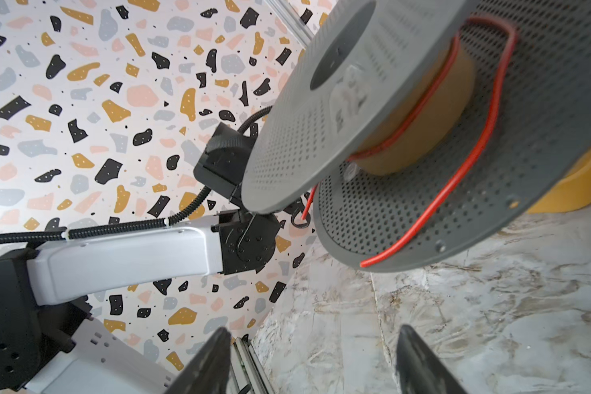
Relative to the jaws, the side-to-side position of the yellow plastic tub at (577, 190) is 30.2 cm to the right.
The yellow plastic tub at (577, 190) lies ahead of the gripper tips, along the gripper axis, by 20.6 cm.
